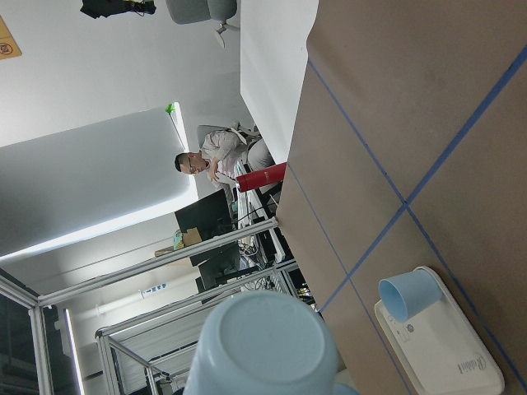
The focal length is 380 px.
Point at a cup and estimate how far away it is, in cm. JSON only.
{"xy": [407, 294], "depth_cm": 62.8}
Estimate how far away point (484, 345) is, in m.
0.59
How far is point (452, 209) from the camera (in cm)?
56.8
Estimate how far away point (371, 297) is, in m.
0.93
